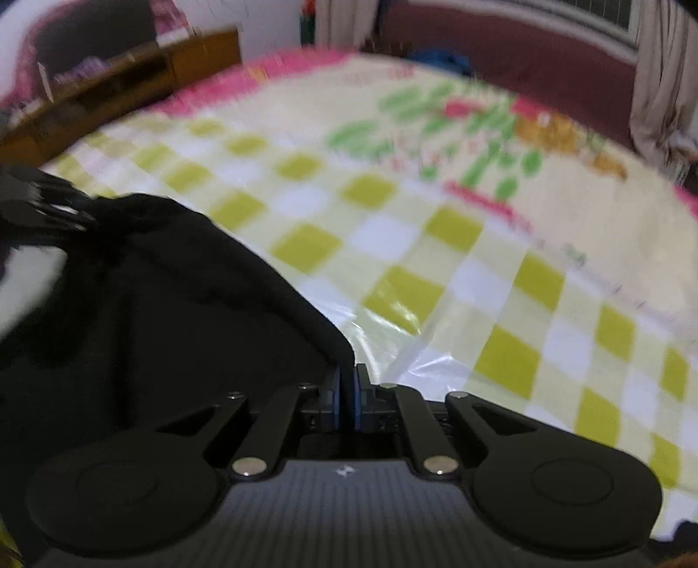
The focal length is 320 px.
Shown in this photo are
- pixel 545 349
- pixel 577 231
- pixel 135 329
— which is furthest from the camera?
pixel 577 231

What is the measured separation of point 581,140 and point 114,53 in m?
1.673

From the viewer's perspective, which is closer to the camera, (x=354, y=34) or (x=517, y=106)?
(x=517, y=106)

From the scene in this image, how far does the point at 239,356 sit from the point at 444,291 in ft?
0.644

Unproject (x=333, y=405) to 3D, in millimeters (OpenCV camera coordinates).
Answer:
(-3, 33, 94)

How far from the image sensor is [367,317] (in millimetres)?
286

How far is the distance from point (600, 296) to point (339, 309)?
0.996 feet

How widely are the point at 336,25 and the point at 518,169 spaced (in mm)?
2131

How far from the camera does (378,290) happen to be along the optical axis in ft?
0.996

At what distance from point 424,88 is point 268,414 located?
0.864 meters

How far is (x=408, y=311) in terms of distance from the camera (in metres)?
0.289

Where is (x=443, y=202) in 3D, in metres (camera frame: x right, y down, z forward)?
(0.125, -0.112, 0.388)

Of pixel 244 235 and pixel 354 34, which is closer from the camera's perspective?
pixel 244 235

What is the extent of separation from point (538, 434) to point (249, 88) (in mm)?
941

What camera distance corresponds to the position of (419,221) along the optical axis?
365 mm

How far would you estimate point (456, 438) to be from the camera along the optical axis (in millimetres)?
75

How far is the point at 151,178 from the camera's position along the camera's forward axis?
1.423ft

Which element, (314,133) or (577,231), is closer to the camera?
(577,231)

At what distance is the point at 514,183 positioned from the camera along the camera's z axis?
42.8cm

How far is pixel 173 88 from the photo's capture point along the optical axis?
3.317 feet

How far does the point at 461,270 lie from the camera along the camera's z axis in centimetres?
32.1

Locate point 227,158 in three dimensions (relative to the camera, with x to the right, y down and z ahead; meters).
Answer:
(-0.177, -0.206, 0.456)

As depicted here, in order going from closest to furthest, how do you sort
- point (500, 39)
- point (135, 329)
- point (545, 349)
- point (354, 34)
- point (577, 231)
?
point (135, 329) < point (545, 349) < point (577, 231) < point (500, 39) < point (354, 34)
